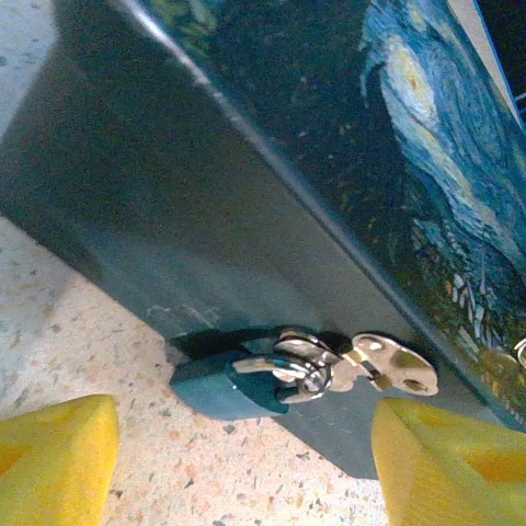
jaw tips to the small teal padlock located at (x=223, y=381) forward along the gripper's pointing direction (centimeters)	1.3
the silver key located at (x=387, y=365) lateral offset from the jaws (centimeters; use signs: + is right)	+2.9
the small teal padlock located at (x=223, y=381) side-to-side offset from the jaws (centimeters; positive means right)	-0.5
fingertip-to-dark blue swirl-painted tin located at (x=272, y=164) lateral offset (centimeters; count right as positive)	+0.4
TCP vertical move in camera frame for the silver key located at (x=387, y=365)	up
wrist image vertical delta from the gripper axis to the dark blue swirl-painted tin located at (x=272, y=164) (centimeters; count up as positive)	+5.7
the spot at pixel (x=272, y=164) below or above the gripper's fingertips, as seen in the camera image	above
